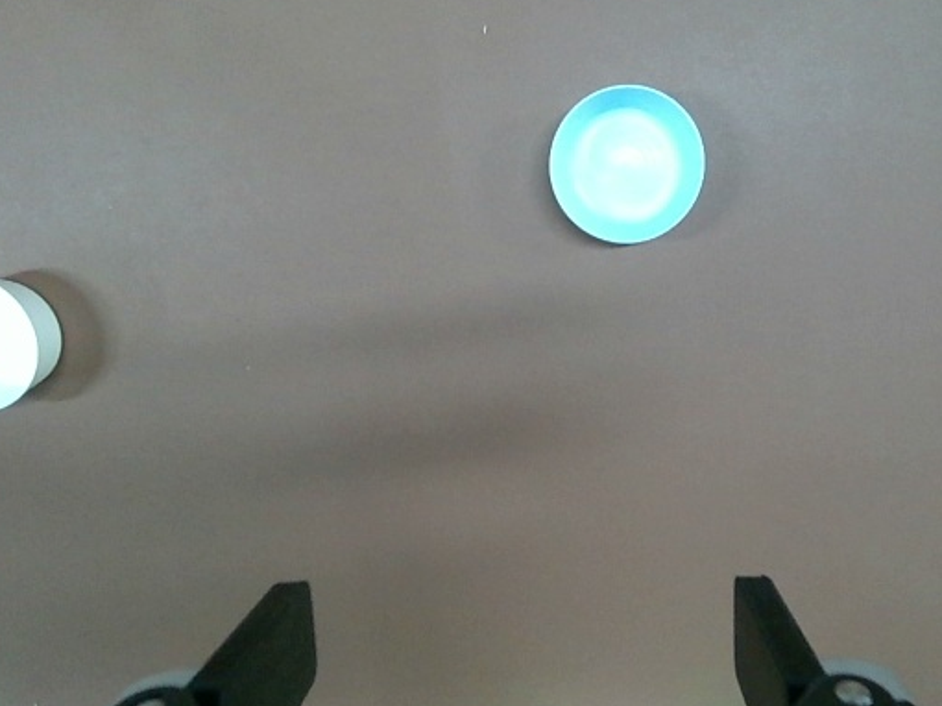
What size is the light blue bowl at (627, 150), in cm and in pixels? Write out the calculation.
True size ≈ 12.3 cm
Opposite edges: (627, 85), (627, 243)
Size in the image = 243 − 85 = 158 px
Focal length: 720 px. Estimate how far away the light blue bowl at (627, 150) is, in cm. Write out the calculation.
Depth = focal length × true size ÷ size in the image = 720 × 12.3 ÷ 158 = 56.1 cm
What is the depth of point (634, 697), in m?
0.687
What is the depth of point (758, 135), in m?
0.584
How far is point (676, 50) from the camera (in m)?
0.574
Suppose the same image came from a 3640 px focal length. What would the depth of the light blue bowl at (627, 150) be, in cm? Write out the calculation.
Depth = focal length × true size ÷ size in the image = 3640 × 12.3 ÷ 158 = 283.4 cm
